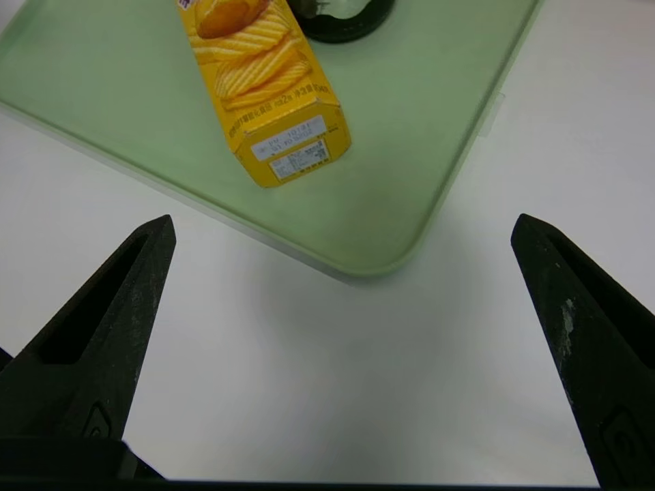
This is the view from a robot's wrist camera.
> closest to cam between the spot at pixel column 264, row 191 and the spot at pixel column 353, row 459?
spot at pixel column 353, row 459
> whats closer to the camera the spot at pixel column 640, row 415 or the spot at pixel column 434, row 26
spot at pixel column 640, row 415
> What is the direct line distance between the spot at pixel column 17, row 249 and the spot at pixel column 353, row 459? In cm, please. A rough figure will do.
27
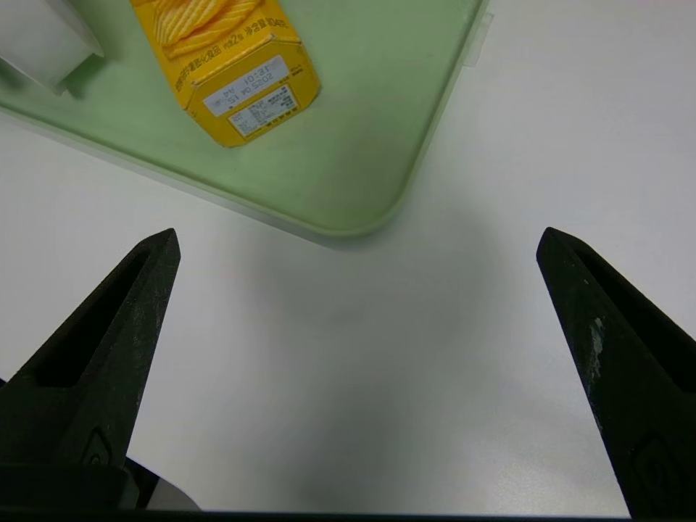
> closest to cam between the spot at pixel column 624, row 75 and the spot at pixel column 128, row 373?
spot at pixel column 128, row 373
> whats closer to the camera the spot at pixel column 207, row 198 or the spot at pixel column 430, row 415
spot at pixel column 430, row 415
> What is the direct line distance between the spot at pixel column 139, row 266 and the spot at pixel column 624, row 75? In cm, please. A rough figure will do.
23
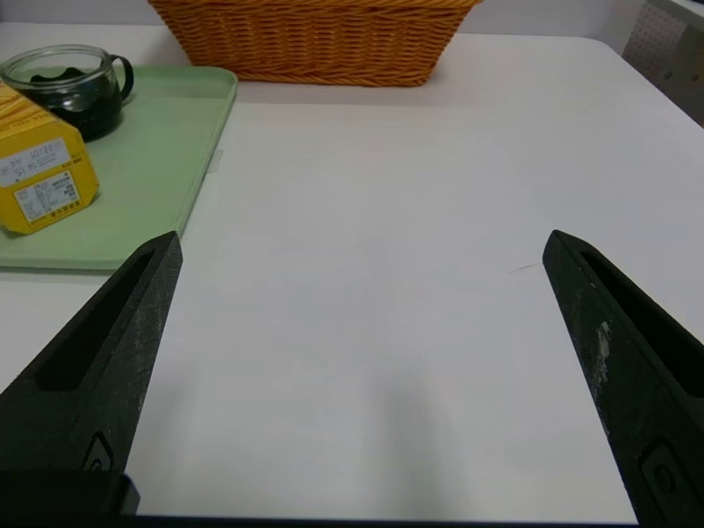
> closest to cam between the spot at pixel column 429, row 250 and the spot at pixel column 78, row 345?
spot at pixel column 78, row 345
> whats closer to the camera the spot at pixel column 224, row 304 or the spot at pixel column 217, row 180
spot at pixel column 224, row 304
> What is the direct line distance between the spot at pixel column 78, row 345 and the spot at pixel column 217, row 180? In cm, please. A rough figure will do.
26
